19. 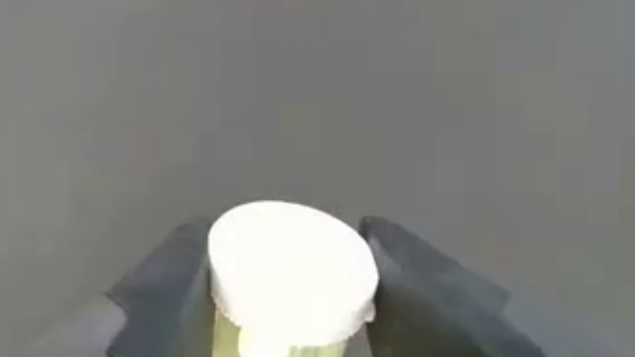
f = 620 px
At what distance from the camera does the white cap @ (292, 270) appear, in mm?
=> 94 mm.
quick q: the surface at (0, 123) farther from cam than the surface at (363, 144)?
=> No.
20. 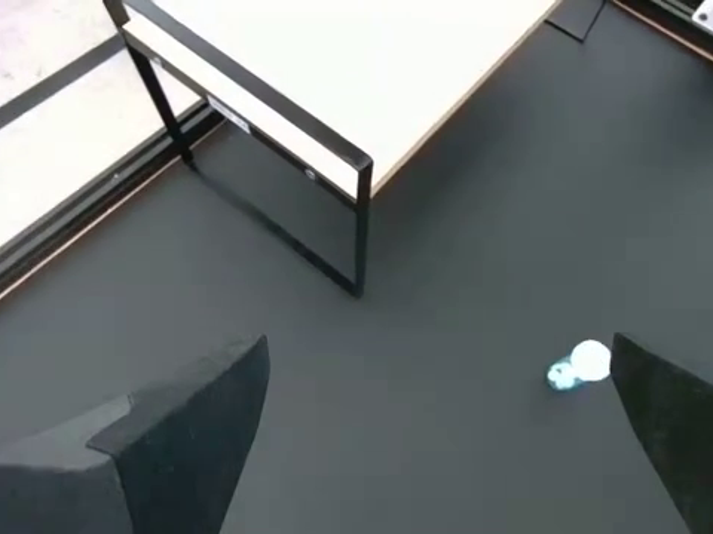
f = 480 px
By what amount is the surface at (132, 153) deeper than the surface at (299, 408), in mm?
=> 65 mm.
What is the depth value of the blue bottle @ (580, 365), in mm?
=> 315 mm.
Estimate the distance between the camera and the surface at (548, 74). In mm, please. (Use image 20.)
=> 501 mm.
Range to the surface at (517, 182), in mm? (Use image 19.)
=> 209 mm.
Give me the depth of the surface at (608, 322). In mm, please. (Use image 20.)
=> 393 mm.
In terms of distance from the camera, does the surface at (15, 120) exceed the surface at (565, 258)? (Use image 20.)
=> Yes.
